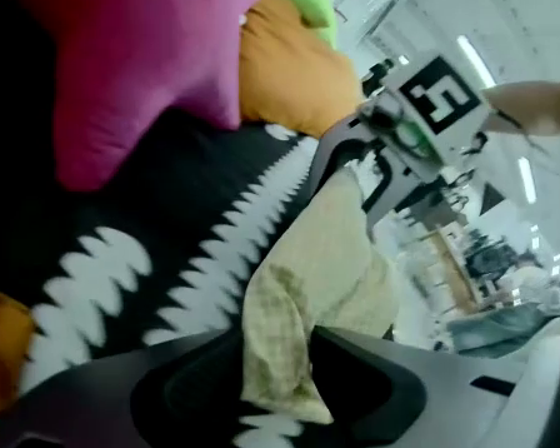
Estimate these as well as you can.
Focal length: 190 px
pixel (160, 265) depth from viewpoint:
119 mm
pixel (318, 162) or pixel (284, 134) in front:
pixel (318, 162)
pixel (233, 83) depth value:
207 mm
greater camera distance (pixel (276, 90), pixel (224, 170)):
pixel (276, 90)
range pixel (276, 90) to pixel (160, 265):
332 mm
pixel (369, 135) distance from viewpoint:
184 mm
